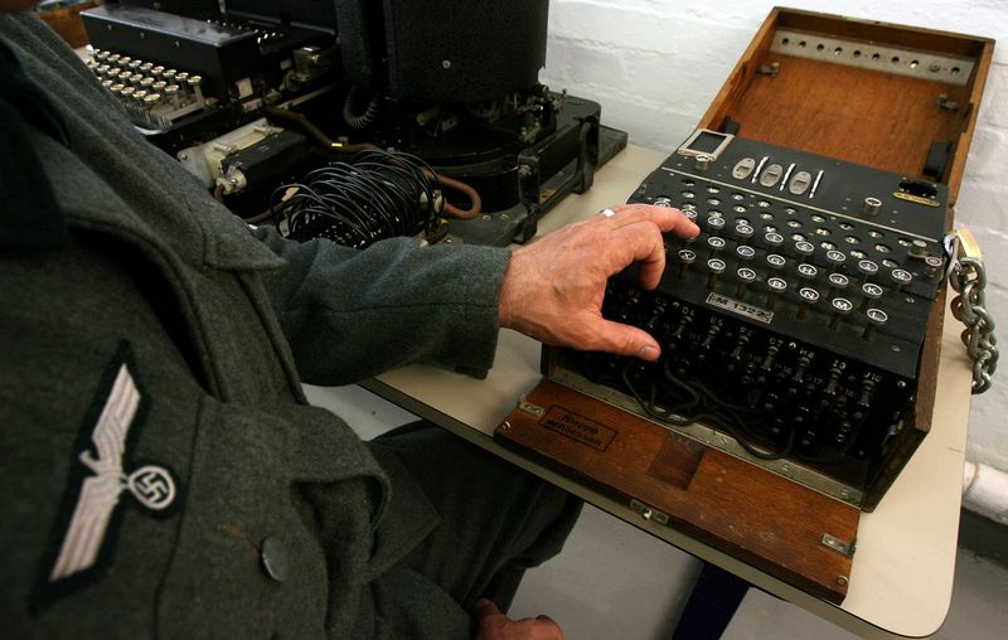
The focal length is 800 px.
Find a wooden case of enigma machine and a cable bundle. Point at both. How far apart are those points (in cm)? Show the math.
Wooden case of enigma machine: pixel (783, 300), depth: about 62.6 cm
Cable bundle: pixel (360, 200), depth: about 79.2 cm
Offset across the image: about 37.5 cm
Depth offset = 79.2 - 62.6 = 16.6 cm
Total distance = sqrt(offset across the image^2 + depth offset^2) = sqrt(37.5^2 + 16.6^2) = 41.0 cm
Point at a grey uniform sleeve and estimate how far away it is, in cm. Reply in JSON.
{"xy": [386, 305], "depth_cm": 66.9}
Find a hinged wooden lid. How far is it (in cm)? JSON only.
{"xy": [691, 488], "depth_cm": 61.2}
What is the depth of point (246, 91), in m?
0.93
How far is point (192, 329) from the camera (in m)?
0.50
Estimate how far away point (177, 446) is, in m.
0.45
